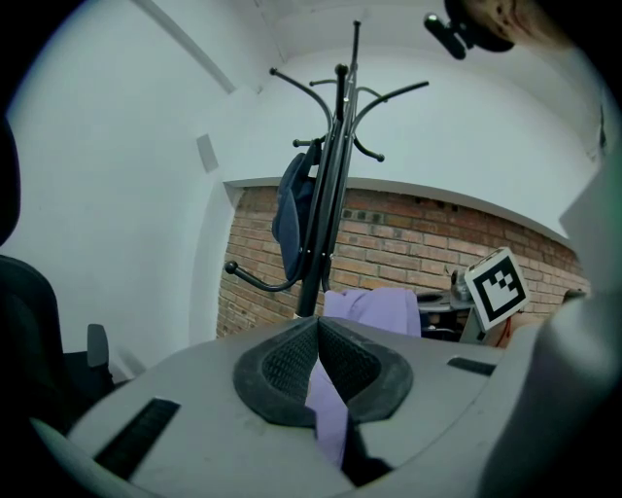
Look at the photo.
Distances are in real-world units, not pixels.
- distance pixel (369, 287) to pixel (373, 161): 51.3 centimetres
- the dark garment @ (293, 215) range from camera: 21.3 centimetres
- distance from the dark garment @ (293, 215) to pixel (431, 180): 56.0 centimetres
